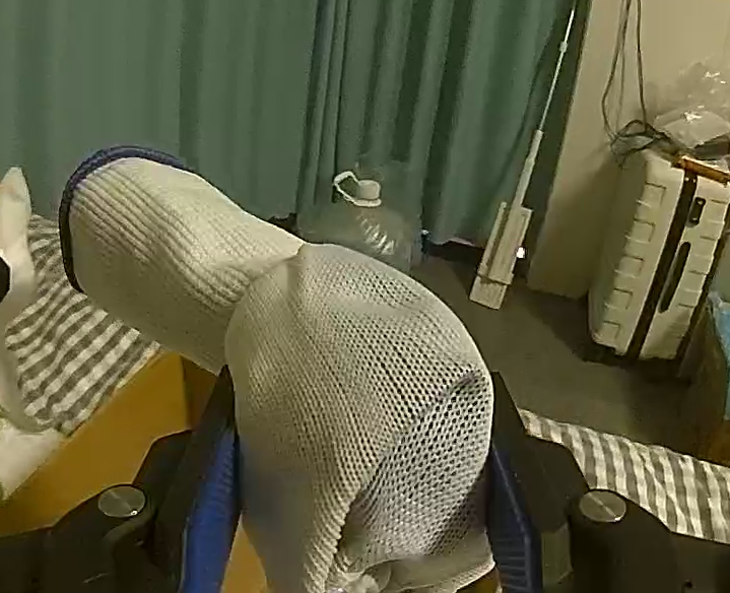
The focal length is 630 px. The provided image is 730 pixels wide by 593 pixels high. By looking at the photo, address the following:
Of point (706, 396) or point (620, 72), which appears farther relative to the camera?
point (620, 72)

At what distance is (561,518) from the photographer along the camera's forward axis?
0.077 m

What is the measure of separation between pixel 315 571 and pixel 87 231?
94 mm

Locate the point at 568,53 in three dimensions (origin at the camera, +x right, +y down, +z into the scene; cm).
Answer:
(66.5, -77.5, 185.0)

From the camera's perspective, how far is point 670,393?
169.2 cm

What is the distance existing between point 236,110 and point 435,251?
3.048 feet

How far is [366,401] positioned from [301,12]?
2061mm

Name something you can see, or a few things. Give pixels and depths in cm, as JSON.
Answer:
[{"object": "gray sock", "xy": [351, 372], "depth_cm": 9.3}]

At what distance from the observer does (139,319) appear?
0.452 feet

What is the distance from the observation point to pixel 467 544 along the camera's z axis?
0.324ft

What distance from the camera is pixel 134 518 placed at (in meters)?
0.076

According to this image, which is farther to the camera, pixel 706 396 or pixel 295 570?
pixel 706 396

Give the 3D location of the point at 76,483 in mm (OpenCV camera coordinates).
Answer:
(-152, 103, 299)

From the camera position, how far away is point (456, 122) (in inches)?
81.54

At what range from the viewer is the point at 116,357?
0.507m

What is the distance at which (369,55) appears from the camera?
2.091 m

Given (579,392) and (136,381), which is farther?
(579,392)
